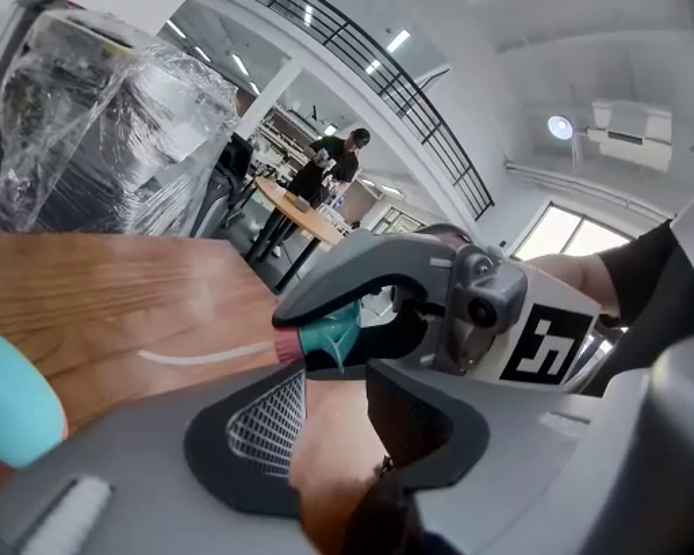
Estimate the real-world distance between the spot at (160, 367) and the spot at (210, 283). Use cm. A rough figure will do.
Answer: 19 cm.
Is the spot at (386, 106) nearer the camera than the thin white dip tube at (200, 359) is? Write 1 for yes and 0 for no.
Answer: 0
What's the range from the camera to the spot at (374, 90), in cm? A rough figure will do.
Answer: 273 cm.
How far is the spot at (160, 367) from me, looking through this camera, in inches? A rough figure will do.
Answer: 7 in.
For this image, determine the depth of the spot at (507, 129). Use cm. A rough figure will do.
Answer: 300 cm.
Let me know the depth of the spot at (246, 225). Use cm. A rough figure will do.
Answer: 233 cm.
